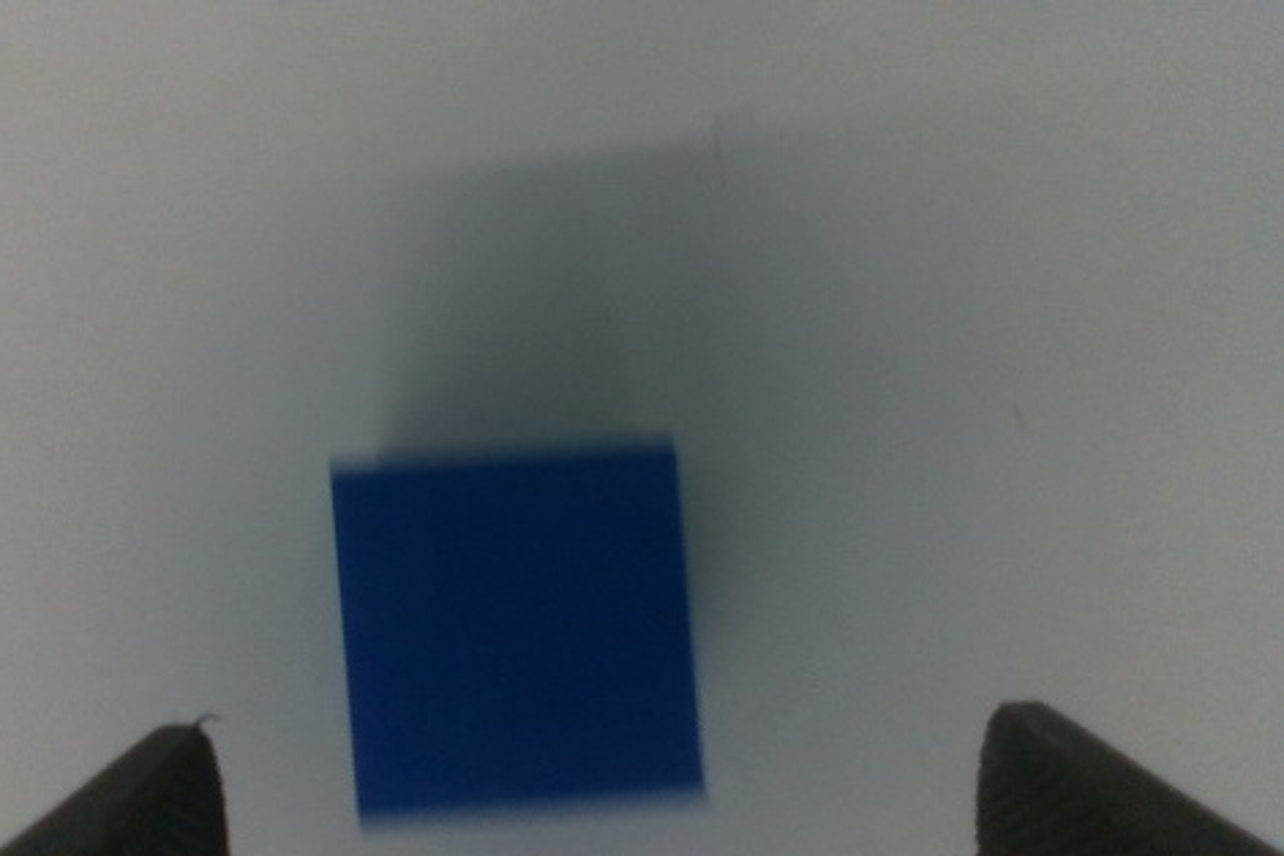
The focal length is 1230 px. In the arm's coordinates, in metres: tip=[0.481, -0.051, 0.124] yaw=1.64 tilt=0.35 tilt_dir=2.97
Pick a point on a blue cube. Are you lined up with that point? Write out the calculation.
Blue cube: pixel (516, 633)
Spot straight below the gripper: (552, 694)
Gap right in the picture ≈ -0.004 m
Gap up in the picture ≈ 0.009 m
Picture right, in the arm's axes = (cos(yaw), sin(yaw)) = (cos(1.64), sin(1.64)) = (-0.069, 0.998)
Picture up, in the arm's axes = (-sin(yaw), cos(yaw)) = (-0.998, -0.069)
Move = gap right × picture right + gap up × picture up = -0.004 × (-0.069, 0.998) + 0.009 × (-0.998, -0.069) = (-0.009, -0.005) m
Goal = tip + move = (0.481, -0.051) + (-0.009, -0.005) = (0.472, -0.056) m
Length of the move = √((-0.009)² + (-0.005)²) = 0.010 m
Lined up (within 0.02 m)? 0.010 < 0.02, so yes
